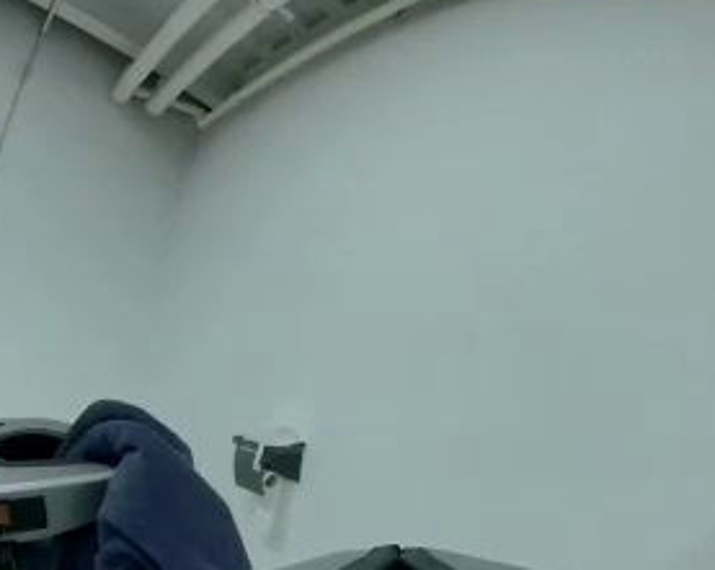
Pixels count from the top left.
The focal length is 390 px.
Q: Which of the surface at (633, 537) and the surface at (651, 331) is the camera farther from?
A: The surface at (651, 331)
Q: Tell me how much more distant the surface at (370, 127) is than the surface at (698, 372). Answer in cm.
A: 72.3 cm
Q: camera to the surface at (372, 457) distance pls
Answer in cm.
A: 79.1 cm
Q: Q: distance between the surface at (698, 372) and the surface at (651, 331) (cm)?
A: 10.3 cm
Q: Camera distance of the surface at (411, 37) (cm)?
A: 124.8 cm
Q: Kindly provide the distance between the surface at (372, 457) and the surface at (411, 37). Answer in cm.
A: 131.7 cm
